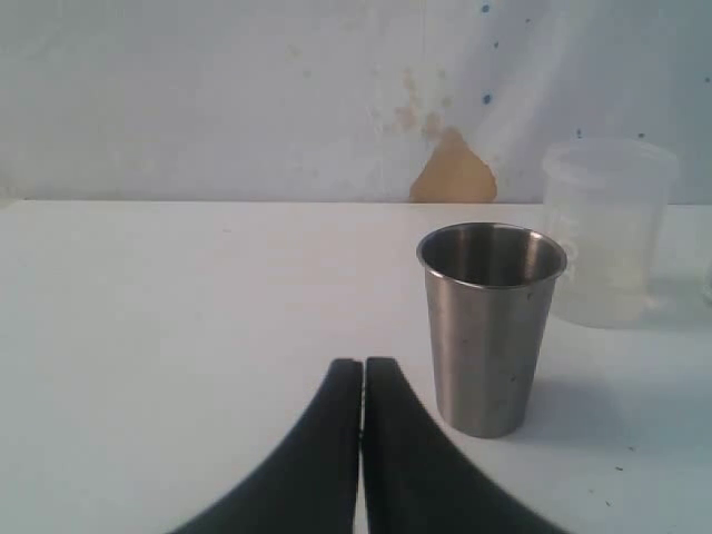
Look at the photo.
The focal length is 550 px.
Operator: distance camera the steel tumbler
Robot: 29.9 centimeters
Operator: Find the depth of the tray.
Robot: I can't find the tray in this picture.
